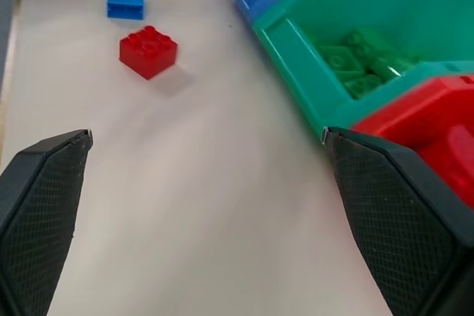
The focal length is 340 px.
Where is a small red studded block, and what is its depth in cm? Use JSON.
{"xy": [147, 52], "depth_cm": 25.0}
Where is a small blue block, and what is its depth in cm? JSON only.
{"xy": [126, 5], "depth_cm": 29.8}
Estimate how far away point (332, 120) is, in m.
0.209
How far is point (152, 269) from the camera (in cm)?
16.6
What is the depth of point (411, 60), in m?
0.291
